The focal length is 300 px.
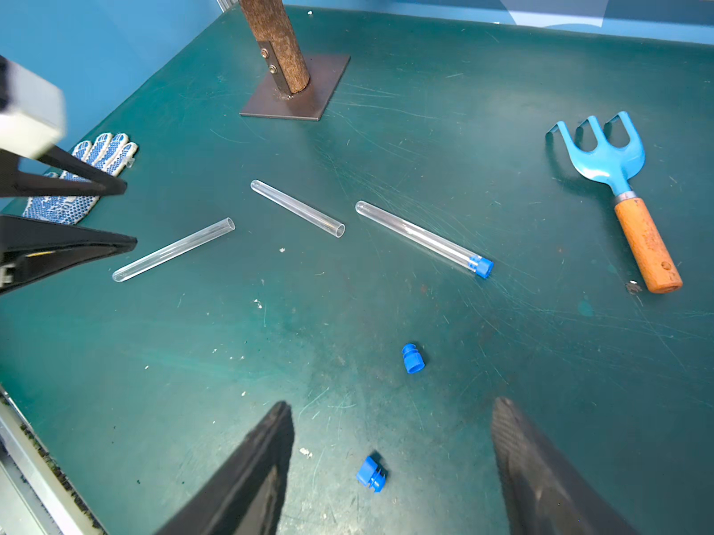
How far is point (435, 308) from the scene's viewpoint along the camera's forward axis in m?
0.283

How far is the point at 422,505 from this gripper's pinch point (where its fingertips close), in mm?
178

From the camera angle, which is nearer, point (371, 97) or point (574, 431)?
point (574, 431)

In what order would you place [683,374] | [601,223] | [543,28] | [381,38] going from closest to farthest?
[683,374] < [601,223] < [543,28] < [381,38]

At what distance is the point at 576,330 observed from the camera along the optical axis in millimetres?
242

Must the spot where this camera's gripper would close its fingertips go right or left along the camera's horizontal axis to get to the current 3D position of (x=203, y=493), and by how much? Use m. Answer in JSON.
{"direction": "left", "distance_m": 0.045}

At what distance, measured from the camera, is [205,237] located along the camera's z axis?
1.301 feet

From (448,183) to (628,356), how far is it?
22.4cm

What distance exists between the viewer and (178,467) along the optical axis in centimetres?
28.6

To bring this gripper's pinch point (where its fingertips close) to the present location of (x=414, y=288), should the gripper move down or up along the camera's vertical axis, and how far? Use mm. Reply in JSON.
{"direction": "up", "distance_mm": 27}

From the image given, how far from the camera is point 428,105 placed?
0.401 metres

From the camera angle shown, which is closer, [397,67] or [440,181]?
[440,181]

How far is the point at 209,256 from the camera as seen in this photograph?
1.251ft

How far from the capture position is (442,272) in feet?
0.970

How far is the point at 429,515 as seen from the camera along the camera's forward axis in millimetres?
222

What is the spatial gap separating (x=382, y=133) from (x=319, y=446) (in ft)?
1.130

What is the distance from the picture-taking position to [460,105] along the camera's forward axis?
1.268 ft

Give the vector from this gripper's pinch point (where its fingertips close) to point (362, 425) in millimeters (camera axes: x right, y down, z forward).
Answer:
(-4, 77, 161)

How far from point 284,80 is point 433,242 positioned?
1.105 ft

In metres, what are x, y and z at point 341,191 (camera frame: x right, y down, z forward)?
(-0.017, -0.089, 0.373)

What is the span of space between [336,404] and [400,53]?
0.487 meters

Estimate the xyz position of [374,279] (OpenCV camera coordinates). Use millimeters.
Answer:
(20, 11, 311)

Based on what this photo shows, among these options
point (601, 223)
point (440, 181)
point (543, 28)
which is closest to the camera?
point (601, 223)

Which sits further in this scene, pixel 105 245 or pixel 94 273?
pixel 94 273

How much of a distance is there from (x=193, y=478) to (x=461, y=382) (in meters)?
0.239

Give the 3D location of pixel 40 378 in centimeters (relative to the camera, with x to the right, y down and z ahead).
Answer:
(-33.7, 11.0, 36.7)

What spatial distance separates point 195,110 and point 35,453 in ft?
1.524
